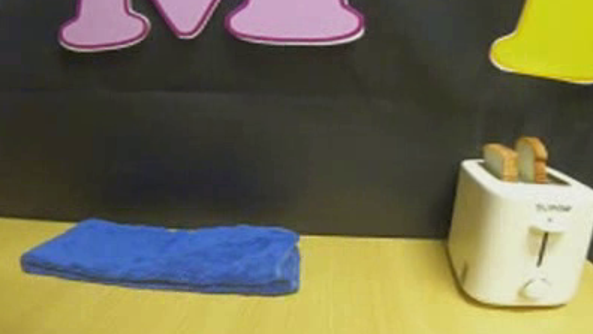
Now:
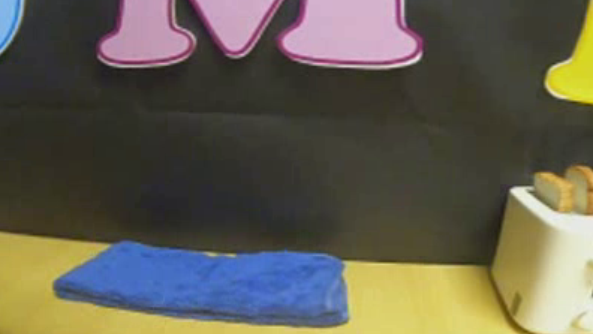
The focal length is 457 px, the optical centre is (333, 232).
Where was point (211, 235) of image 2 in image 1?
[170, 212]
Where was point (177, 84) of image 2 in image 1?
[134, 66]
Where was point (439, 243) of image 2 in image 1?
[391, 216]
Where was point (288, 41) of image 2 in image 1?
[236, 21]
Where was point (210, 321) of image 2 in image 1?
[163, 291]
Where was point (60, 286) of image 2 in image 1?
[27, 261]
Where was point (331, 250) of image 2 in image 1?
[287, 224]
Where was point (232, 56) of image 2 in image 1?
[184, 37]
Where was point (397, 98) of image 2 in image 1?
[343, 73]
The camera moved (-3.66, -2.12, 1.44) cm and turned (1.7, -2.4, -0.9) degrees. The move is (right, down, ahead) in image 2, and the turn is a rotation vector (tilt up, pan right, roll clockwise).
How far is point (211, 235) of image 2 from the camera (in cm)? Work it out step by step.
Match in image 1: (170, 212)
Lens distortion: too large to triangulate
Estimated depth ~ 58.7 cm
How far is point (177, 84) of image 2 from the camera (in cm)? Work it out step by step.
Match in image 1: (134, 66)
Lens distortion: too large to triangulate
Estimated depth ~ 47.5 cm
